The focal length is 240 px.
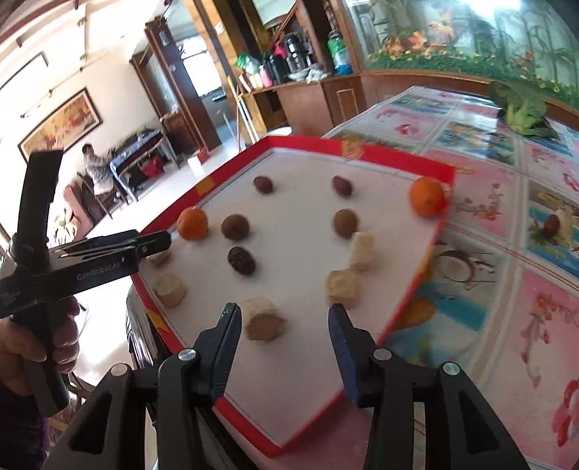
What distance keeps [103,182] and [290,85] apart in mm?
2996

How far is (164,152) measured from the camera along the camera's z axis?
342.8cm

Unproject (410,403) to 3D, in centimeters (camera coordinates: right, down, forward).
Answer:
(3.5, 4.7, 4.9)

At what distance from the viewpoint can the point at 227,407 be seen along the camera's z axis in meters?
0.11

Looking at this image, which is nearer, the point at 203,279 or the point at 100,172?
the point at 203,279

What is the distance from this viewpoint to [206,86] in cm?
383.5

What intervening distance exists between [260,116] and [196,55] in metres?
3.38

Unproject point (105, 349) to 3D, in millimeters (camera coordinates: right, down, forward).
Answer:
(-1272, 774, 1148)

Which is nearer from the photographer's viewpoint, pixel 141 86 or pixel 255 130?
pixel 255 130

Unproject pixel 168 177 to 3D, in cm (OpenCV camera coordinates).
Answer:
(-180.3, -88.8, 321.3)

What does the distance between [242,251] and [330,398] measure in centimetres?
12.6

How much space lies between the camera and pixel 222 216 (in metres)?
0.26

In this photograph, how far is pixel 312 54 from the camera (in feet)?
4.42

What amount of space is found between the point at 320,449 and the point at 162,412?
9.4 cm

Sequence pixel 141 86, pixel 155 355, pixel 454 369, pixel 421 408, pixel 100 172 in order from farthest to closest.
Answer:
pixel 141 86 → pixel 100 172 → pixel 155 355 → pixel 421 408 → pixel 454 369

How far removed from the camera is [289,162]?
12.31 inches

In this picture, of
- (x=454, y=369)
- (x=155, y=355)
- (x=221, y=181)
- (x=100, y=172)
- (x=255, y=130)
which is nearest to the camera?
(x=454, y=369)

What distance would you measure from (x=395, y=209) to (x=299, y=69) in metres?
1.75

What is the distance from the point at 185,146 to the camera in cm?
373.3

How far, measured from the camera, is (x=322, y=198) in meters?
0.24

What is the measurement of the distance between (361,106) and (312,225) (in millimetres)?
1448

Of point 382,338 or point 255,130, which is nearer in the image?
point 382,338

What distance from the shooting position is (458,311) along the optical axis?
12.2 centimetres
